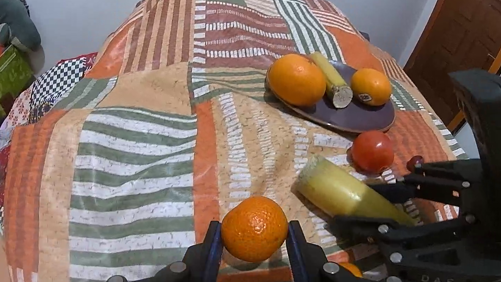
A caption banner slides in from one edge of the photo. From which edge, bottom or top, must it come to cover the red tomato near (372, 154) before the large orange near (254, 230)?
a) top
b) bottom
a) top
If the large orange near (254, 230) were knocked directly away from the red tomato near (372, 154), would it slide toward the left or right edge of the picture?
a) right
b) left
b) left
A guess about which side of the red tomato near (372, 154) the large orange near (254, 230) is on turned out incorrect. Which side was guessed, left or right?
a) left
b) right
b) right
